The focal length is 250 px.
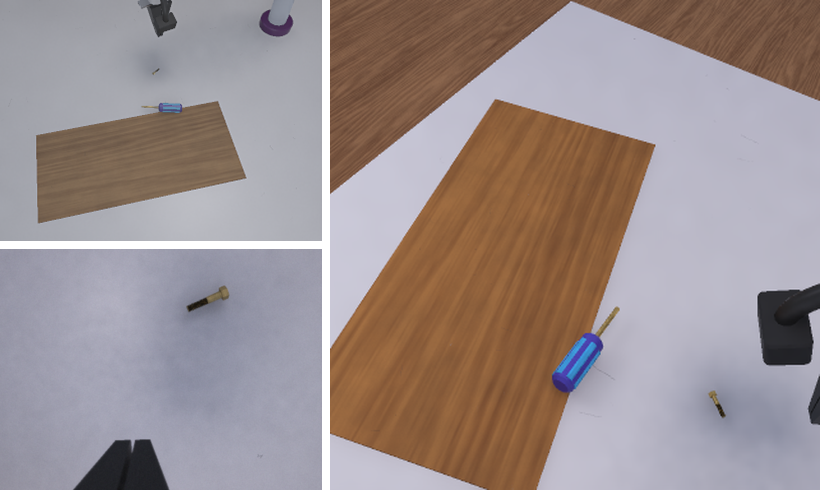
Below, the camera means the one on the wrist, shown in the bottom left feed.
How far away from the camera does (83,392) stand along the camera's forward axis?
15.5 cm

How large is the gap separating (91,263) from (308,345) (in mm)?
132

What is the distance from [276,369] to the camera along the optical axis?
150 millimetres

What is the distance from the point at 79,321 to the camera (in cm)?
14.4

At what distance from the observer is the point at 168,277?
0.138 m

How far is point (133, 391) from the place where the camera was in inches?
6.09

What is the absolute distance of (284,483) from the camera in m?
0.171

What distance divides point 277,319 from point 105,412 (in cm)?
11.9

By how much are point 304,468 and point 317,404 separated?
1.96 inches

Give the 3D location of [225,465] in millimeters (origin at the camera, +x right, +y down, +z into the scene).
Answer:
(45, 68, 168)

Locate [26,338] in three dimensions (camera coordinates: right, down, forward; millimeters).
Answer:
(-79, -18, 147)

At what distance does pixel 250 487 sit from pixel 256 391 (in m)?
0.075

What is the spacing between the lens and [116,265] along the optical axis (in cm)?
13.6

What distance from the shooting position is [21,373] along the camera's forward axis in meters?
0.153

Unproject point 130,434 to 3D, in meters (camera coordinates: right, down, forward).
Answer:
(-0.020, 0.044, 0.163)

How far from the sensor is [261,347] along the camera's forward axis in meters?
0.147
